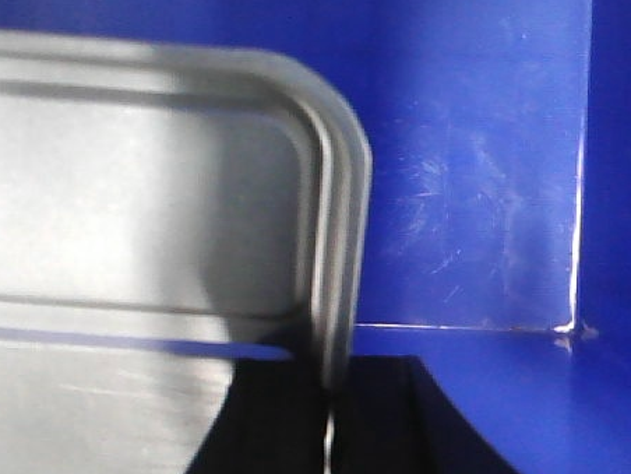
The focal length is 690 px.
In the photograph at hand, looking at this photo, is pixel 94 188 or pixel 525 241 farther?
pixel 525 241

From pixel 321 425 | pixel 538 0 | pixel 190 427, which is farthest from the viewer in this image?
pixel 538 0

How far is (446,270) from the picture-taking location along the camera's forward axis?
0.947ft

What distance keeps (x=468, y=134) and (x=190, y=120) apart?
19.2cm

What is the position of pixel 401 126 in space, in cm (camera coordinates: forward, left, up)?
(28.4, -3.6, 4.6)

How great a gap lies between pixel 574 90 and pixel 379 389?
8.73 inches

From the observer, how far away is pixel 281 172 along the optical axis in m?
0.113

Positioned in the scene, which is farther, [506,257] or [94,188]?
[506,257]

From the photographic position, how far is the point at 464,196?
28.6 centimetres

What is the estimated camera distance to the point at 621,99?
0.257 meters

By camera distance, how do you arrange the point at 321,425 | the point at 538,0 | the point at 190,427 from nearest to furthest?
the point at 321,425, the point at 190,427, the point at 538,0

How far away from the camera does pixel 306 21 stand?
289 millimetres

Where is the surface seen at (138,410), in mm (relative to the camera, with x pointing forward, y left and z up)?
(138, 35, -34)

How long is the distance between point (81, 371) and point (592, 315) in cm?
21.5

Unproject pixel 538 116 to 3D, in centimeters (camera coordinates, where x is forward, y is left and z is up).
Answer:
(28.3, -9.2, 5.0)

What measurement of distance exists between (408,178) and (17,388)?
7.20 inches

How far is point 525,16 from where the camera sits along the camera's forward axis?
28.4 centimetres

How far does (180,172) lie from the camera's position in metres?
0.116

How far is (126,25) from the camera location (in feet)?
0.957

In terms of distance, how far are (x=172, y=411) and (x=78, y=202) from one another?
0.150 feet

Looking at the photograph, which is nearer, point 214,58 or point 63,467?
point 214,58

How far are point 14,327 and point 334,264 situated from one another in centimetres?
6.1

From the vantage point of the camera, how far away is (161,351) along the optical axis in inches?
5.04
